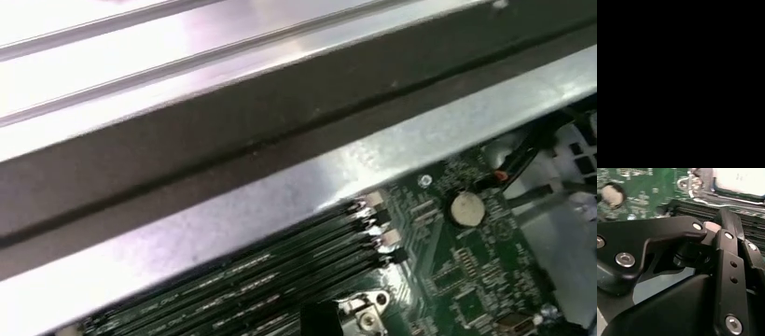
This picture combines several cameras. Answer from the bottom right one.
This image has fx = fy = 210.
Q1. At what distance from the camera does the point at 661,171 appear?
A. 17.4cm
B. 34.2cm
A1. A.

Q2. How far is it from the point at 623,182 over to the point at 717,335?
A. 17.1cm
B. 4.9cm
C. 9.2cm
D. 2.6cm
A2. A.

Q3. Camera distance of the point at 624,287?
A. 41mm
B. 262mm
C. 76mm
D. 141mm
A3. C.

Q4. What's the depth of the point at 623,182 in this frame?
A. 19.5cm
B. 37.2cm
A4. A.

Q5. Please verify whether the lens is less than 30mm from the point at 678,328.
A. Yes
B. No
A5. B.

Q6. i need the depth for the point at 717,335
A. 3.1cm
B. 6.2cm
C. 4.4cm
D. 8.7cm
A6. B.

